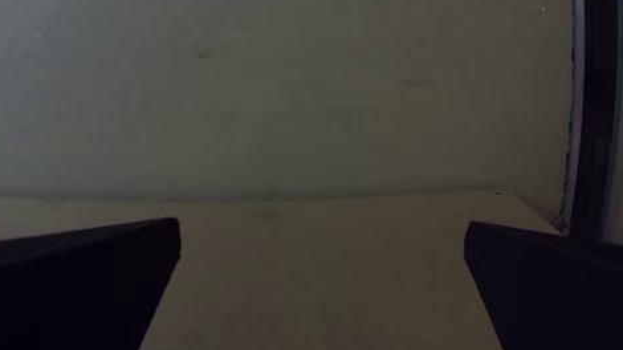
Prompt: Between the surface at (587, 212) and the surface at (390, 283), what's closest to the camera?
Response: The surface at (390, 283) is closer.

Prompt: distance the surface at (455, 19) and the surface at (587, 212)
Response: My estimate is 35 cm.

Prompt: How far does the surface at (108, 52) lie from the point of view of this shot?
Response: 54 cm.

Prompt: Estimate the distance between the camera and the surface at (455, 19).
Response: Roughly 52 cm.

Prompt: Let me know the depth of the surface at (162, 104).
Response: Roughly 55 cm from the viewpoint.

Prompt: Tell me the distance between the surface at (108, 52) and the surface at (21, 199).
Response: Approximately 25 cm.

Prompt: depth of the surface at (21, 199)
Response: The depth is 55 cm.

